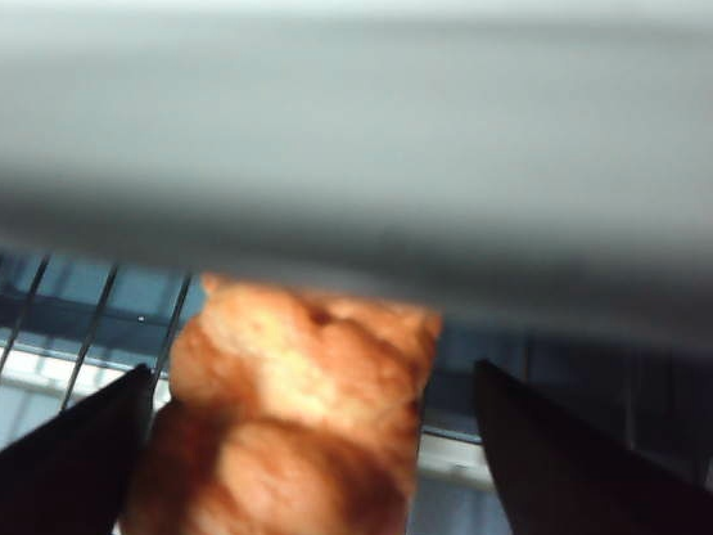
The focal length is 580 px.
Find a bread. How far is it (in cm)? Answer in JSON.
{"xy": [280, 450], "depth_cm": 8.6}
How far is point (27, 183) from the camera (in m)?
0.12
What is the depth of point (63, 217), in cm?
11.6
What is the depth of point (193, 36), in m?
0.11
